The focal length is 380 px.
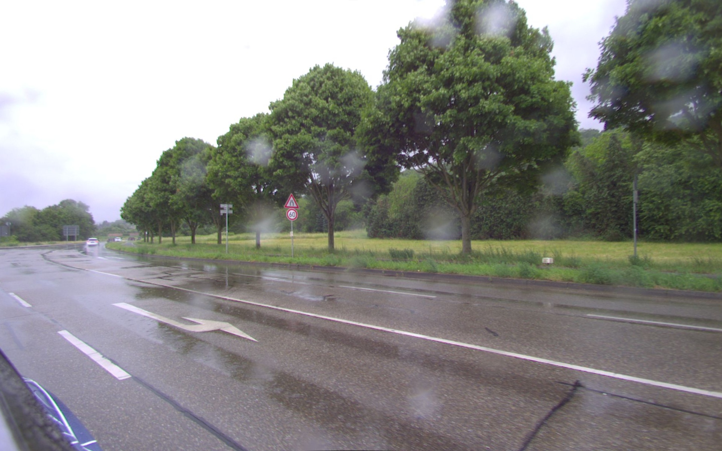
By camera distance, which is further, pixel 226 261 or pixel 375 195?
pixel 375 195

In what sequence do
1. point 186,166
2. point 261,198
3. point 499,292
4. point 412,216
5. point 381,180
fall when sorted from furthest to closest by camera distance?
point 412,216 → point 186,166 → point 261,198 → point 381,180 → point 499,292

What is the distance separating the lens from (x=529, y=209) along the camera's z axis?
44.8 m

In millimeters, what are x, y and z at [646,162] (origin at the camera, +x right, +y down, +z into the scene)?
(28102, -5826, 36179)

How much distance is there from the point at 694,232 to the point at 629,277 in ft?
113

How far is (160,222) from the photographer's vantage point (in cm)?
6072

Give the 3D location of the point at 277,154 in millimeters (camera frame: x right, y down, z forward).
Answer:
(-4796, -4151, 23020)

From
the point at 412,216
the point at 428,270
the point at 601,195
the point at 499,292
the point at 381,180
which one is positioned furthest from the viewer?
the point at 412,216

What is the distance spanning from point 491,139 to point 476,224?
36.4 meters

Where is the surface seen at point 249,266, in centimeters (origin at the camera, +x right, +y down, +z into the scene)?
(-553, 213, 1960)

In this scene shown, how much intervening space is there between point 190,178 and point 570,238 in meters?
39.4

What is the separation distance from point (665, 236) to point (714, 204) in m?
4.28

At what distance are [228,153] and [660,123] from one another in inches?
1090

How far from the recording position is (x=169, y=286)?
36.6ft

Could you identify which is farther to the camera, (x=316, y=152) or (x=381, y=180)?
(x=381, y=180)

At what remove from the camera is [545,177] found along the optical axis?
15857 millimetres

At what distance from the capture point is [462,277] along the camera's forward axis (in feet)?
38.3

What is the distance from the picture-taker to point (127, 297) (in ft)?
30.7

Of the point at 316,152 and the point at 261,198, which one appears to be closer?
the point at 316,152

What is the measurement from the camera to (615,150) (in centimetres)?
3984

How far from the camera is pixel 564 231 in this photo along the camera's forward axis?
136 feet

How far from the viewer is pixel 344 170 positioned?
21.3 m

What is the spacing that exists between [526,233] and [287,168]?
3326cm
